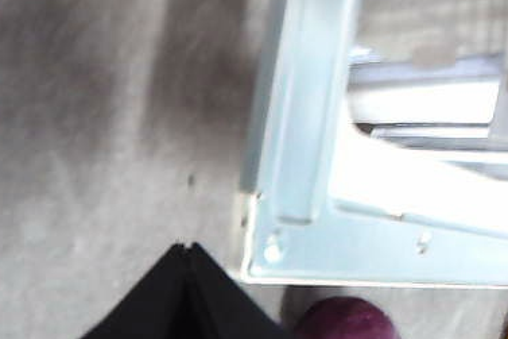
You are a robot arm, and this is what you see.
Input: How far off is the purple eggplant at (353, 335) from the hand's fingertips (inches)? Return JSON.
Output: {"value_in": 4}
